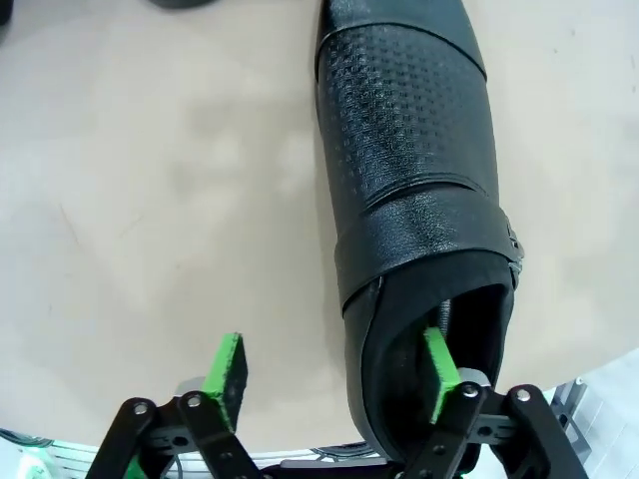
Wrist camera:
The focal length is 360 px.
point (x=385, y=338) distance from lens:
11.2 centimetres
closer: point (x=347, y=110) or the tabletop near (x=151, y=200):
Point (x=347, y=110)
point (x=442, y=60) depth (from camera):
13.1 centimetres
which nearer point (x=160, y=392) or point (x=215, y=188):
Point (x=215, y=188)
distance from the tabletop near (x=151, y=200) to point (x=385, y=338):
13.8 centimetres
depth at point (x=391, y=284):
11.0 centimetres
measured depth of point (x=324, y=376):
22.0 centimetres
